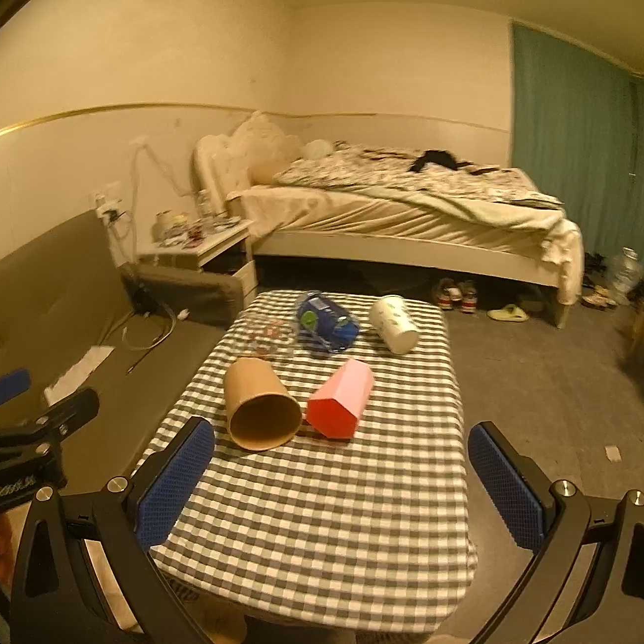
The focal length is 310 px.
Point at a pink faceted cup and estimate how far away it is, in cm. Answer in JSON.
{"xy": [343, 402], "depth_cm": 33.1}
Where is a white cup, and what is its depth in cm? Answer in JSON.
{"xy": [395, 325], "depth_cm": 47.4}
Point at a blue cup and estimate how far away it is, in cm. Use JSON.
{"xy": [326, 322], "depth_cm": 47.9}
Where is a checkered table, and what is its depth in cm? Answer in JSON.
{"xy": [343, 520], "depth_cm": 27.0}
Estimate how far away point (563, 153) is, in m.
2.029
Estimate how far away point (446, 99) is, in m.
2.079
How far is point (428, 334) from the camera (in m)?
0.541
